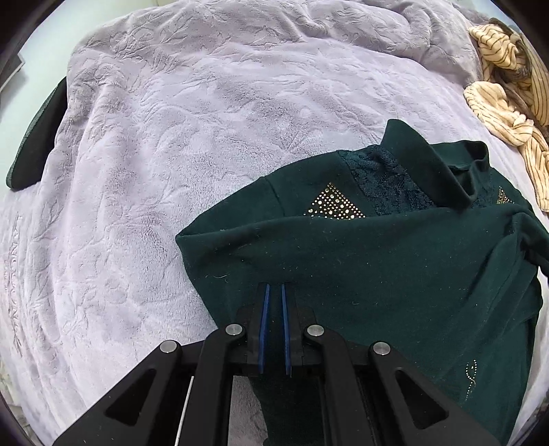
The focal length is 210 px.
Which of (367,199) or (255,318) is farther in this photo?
(367,199)

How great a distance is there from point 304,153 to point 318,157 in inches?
0.62

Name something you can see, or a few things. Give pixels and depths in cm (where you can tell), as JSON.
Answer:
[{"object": "lilac blanket", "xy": [171, 154], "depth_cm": 15.6}, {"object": "cream striped garment", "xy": [507, 89]}]

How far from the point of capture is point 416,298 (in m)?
0.121

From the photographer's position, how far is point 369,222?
132 mm

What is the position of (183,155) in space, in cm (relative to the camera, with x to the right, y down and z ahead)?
(-7.5, -6.4, 15.5)

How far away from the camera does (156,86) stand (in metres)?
0.183

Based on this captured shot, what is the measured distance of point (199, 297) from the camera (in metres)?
0.124

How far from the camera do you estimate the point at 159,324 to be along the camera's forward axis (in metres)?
0.119

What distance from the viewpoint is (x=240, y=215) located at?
0.436 feet

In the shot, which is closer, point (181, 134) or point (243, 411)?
point (243, 411)

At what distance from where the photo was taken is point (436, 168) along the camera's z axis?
4.68 inches

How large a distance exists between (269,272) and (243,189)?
0.059 metres

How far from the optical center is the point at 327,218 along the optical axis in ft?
0.434

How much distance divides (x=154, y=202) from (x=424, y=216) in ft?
0.684

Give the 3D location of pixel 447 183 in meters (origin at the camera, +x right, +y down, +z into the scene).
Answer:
(0.132, -0.039, 0.120)

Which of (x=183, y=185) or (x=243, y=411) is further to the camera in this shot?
(x=183, y=185)

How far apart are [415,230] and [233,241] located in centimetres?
13.0
